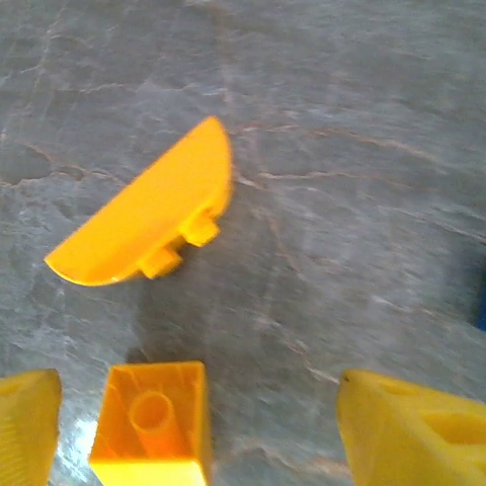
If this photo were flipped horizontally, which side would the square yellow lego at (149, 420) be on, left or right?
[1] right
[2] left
[1]
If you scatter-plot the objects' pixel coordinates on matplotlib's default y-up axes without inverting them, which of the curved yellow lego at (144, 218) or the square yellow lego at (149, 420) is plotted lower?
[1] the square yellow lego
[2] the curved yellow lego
[2]
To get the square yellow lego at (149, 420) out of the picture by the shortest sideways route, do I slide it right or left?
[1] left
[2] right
[1]
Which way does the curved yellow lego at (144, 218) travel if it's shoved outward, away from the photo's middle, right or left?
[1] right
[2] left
[2]
